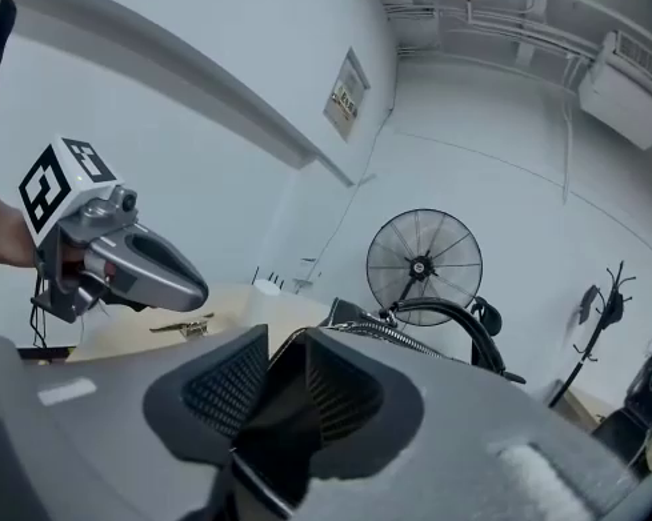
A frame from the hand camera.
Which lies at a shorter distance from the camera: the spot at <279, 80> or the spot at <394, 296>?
The spot at <279, 80>

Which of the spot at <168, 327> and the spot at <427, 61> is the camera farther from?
The spot at <427, 61>

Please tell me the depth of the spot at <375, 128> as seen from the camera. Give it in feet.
5.3 feet

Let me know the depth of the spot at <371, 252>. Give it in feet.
4.9 feet

